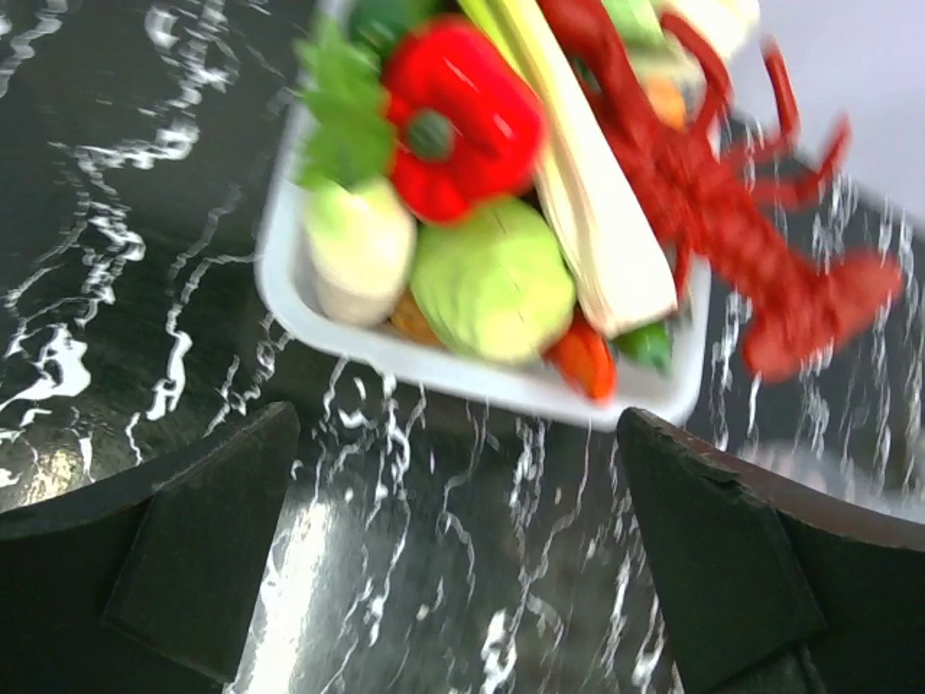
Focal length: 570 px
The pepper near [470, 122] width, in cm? The pepper near [470, 122]: about 5.7cm.
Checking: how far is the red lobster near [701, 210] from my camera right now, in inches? Roughly 12.3in from the viewpoint.
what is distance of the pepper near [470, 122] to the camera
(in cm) I'd estimate 22.3cm.
